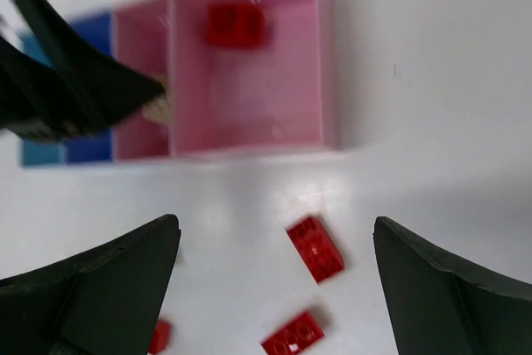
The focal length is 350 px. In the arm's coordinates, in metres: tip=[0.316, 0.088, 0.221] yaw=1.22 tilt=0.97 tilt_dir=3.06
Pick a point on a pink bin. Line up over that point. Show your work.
Pink bin: pixel (266, 99)
Spot straight below the gripper: (360, 207)
Error right in the image: about -0.103 m
Error up in the image: about 0.119 m
Image right, in the arm's axes = (cos(yaw), sin(yaw)) = (cos(1.22), sin(1.22)) = (0.344, 0.939)
Image up, in the arm's axes = (-sin(yaw), cos(yaw)) = (-0.939, 0.344)
Move = error right * image right + error up * image up = -0.103 * (0.344, 0.939) + 0.119 * (-0.939, 0.344) = (-0.147, -0.056) m
Goal = tip + move = (0.316, 0.088) + (-0.147, -0.056) = (0.169, 0.032) m
Length of the move = sqrt((-0.147)^2 + (-0.056)^2) = 0.157 m
Lined up before the move (within 0.02 m)? 0.157 >= 0.02, so no
